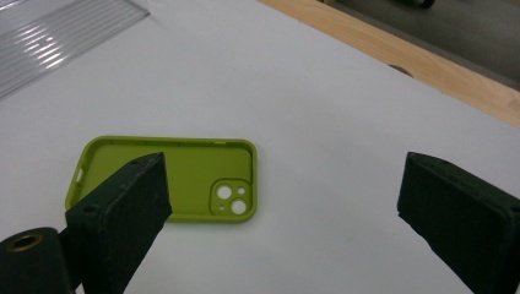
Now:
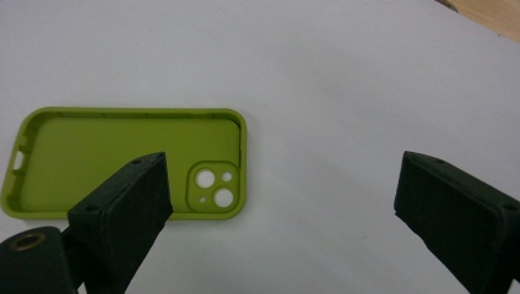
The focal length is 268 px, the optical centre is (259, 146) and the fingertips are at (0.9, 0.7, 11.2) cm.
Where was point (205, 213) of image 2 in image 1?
[224, 217]
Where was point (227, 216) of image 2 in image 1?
[241, 220]
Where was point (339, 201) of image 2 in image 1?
[334, 212]
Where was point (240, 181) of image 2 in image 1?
[252, 194]
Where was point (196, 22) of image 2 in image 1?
[215, 78]
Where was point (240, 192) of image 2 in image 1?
[252, 202]
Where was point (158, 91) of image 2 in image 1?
[187, 127]
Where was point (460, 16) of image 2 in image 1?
[414, 80]
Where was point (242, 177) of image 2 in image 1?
[253, 190]
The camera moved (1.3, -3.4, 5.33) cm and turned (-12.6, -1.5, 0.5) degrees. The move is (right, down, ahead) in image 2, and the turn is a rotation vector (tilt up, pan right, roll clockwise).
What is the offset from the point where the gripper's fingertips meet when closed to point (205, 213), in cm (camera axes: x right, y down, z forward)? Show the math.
Match in image 1: (224, 217)
Lens distortion: small
Corrected for the turn = (224, 217) rotated by (12.6, 1.5, -0.5) degrees = (233, 157)
Shift in y = 157 - 213 = -56 px
Pixels from centre = 157 - 146 = 11 px
Depth = (focal length * move down - pixels from centre * move ahead) / shift = (268 * (-3.4) - 11 * 5.33) / (-56) = (-911.2 - 58.63) / (-56) = -969.83 / (-56) = 17.3 cm
Right of the camera = (x - centre x) * depth / focal length = (205 - 259) * 17.3 / 268 = -3.5 cm
Down from the camera = (y - centre y) * depth / focal length = (213 - 146) * 17.3 / 268 = 4.3 cm
Offset = (right, down, depth) - fingertips = (-3.5, 4.3, 17.3) - (0.9, 0.7, 11.2) = (-4.4, 3.6, 6.1) cm
Between the fingers? no
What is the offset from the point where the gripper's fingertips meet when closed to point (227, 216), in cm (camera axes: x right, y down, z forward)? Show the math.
Match in image 1: (241, 220)
Lens distortion: small
Corrected for the turn = (241, 220) rotated by (12.6, 1.5, -0.5) degrees = (249, 159)
Shift in y = 159 - 216 = -57 px
Pixels from centre = 159 - 146 = 13 px
Depth = (focal length * move down - pixels from centre * move ahead) / shift = (268 * (-3.4) - 13 * 5.33) / (-57) = (-911.2 - 69.29) / (-57) = -980.49 / (-57) = 17.2 cm
Right of the camera = (x - centre x) * depth / focal length = (227 - 259) * 17.2 / 268 = -2.1 cm
Down from the camera = (y - centre y) * depth / focal length = (216 - 146) * 17.2 / 268 = 4.5 cm
Offset = (right, down, depth) - fingertips = (-2.1, 4.5, 17.2) - (0.9, 0.7, 11.2) = (-3.0, 3.8, 6.0) cm
Between the fingers? no
